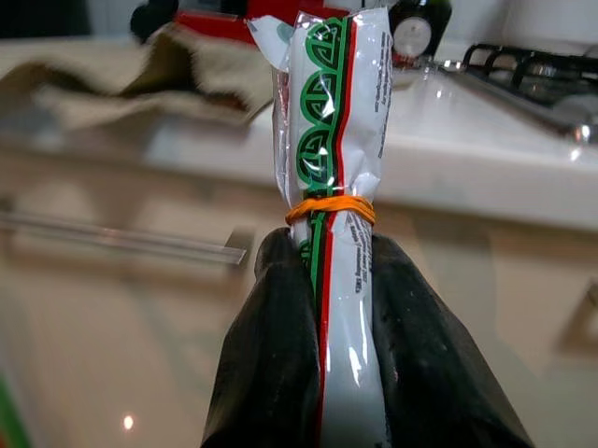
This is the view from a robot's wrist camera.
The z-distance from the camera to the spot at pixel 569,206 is 20.7 centimeters.
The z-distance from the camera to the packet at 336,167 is 8.5 centimeters.
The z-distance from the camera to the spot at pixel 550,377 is 28.8 centimeters.
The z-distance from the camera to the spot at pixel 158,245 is 26.8 centimeters.
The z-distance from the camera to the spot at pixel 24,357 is 37.0 centimeters.
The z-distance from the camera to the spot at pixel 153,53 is 18.8 centimeters.
